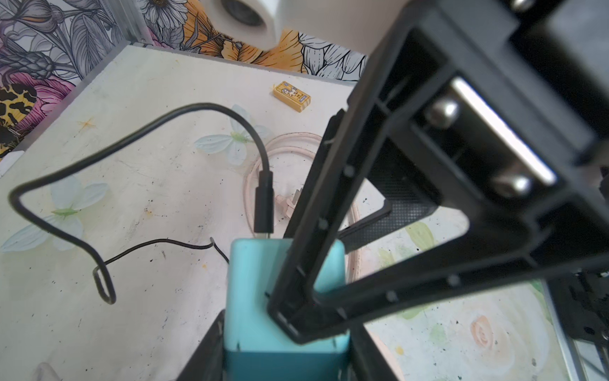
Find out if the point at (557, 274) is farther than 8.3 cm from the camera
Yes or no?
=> no
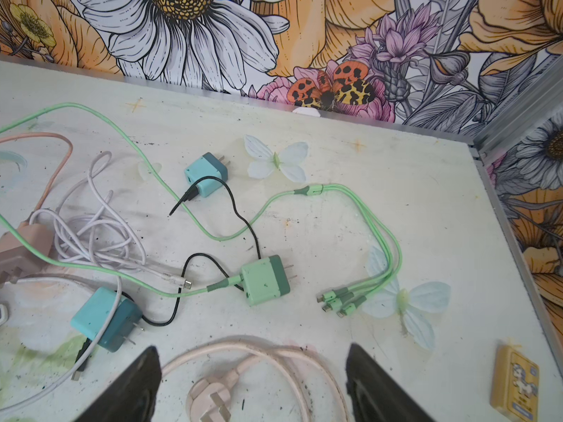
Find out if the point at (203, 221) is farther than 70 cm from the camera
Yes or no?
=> no
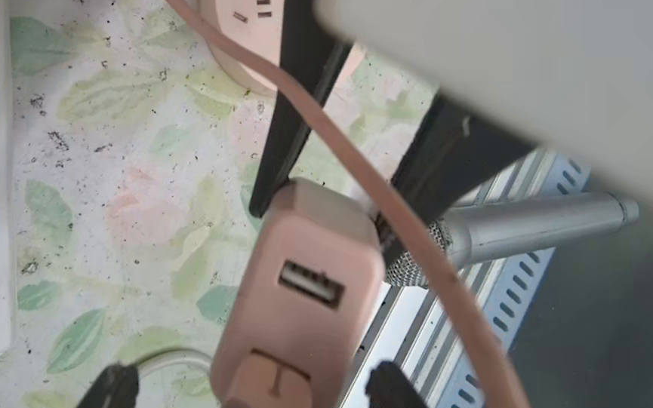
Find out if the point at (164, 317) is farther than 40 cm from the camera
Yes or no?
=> no
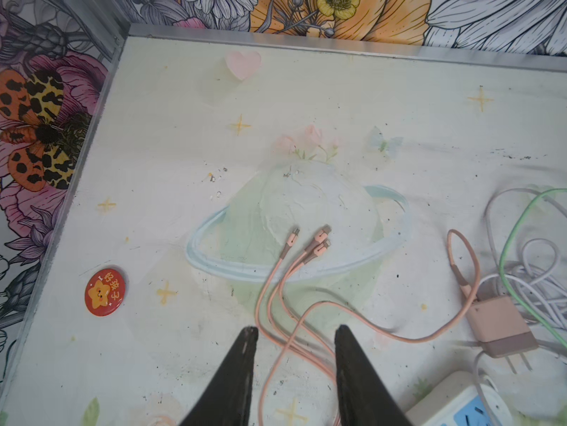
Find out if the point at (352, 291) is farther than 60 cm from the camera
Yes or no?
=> no
